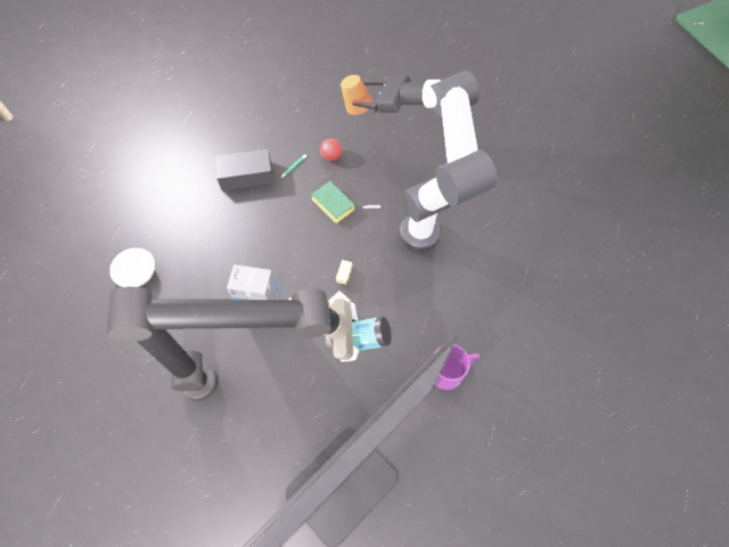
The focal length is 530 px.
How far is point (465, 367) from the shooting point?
51.20 inches

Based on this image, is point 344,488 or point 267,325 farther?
point 344,488

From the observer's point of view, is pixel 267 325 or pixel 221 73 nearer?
pixel 267 325

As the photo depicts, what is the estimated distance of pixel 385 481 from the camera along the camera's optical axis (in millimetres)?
1217

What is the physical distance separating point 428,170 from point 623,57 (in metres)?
0.844

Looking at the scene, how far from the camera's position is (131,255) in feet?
4.789

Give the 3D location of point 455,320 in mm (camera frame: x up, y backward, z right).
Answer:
(-124, -1401, 238)

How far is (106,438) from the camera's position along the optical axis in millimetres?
1266

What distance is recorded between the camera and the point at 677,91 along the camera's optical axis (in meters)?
1.760

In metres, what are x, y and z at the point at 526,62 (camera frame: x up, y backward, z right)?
(0.721, -1.817, 0.554)

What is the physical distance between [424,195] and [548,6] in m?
1.161

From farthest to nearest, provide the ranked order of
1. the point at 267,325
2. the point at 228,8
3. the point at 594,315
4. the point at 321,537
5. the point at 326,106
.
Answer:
1. the point at 228,8
2. the point at 326,106
3. the point at 594,315
4. the point at 321,537
5. the point at 267,325

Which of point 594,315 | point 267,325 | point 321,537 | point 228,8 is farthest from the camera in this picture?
point 228,8

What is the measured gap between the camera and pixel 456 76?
131.8 cm

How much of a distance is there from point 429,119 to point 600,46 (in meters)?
0.697

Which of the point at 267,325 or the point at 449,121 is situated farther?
the point at 449,121

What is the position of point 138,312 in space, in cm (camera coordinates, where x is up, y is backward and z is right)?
(-6.5, -88.6, -37.6)

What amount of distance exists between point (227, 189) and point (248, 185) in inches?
2.59

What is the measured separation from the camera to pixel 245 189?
1.581 m

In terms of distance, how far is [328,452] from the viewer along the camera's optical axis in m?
1.243

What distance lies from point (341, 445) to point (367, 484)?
107 millimetres

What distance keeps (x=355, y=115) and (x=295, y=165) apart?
27.2 cm

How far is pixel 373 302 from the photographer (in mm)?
1423
